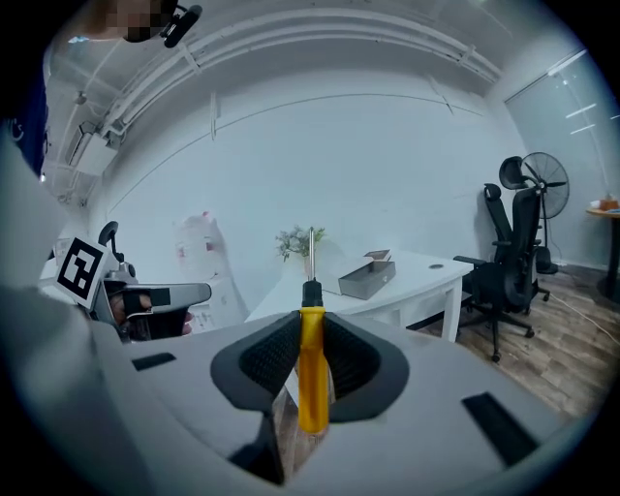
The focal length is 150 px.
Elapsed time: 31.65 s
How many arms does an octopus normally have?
An octopus normally has eight arms.

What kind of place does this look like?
It looks like an office room with pale walls and a wood-look floor.

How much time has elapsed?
31.65 seconds.

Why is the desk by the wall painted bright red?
The desk by the wall is actually white, not red.

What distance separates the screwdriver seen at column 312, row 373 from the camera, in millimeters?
93 mm

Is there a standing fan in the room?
Yes, a large standing fan is on the right side of the room.

